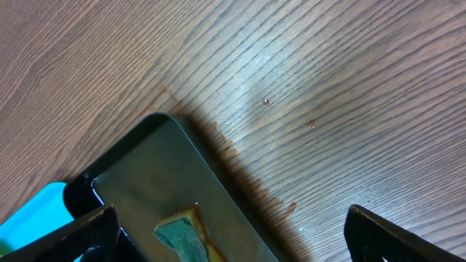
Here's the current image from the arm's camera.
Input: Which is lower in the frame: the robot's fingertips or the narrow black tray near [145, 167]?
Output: The robot's fingertips are lower in the frame.
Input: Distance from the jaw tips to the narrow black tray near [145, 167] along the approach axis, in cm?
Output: 16.5 centimeters along the approach axis.
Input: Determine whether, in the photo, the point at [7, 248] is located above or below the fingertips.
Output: In the photo, the point at [7, 248] is below the fingertips.
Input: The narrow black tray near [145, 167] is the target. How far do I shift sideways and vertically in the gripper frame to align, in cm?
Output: Go 10.3 centimeters left and 8.7 centimeters down.
